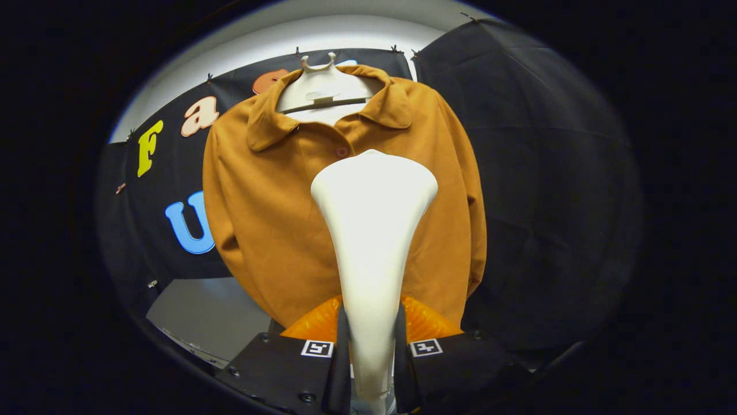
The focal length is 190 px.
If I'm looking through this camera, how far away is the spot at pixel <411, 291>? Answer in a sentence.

Measured from the camera, the spot at pixel <411, 291> is 241 mm away.

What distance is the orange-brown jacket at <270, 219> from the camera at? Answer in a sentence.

The orange-brown jacket at <270, 219> is at a depth of 209 mm.

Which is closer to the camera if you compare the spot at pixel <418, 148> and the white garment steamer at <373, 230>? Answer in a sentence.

Comparing the spot at pixel <418, 148> with the white garment steamer at <373, 230>, the nearer to the camera is the white garment steamer at <373, 230>.

